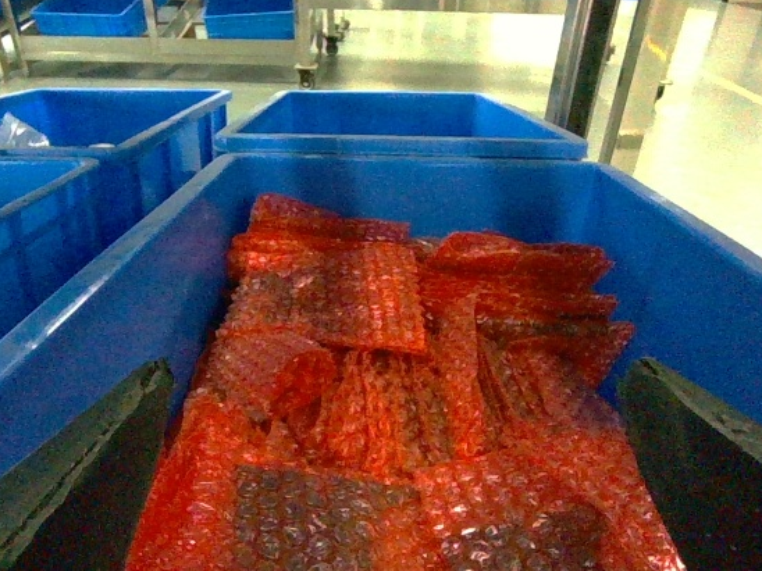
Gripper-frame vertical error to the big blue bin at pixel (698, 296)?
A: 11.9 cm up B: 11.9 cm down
B
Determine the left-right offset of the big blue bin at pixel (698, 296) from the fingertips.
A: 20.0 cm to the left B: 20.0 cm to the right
B
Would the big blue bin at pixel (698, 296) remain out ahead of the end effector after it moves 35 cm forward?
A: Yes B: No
B
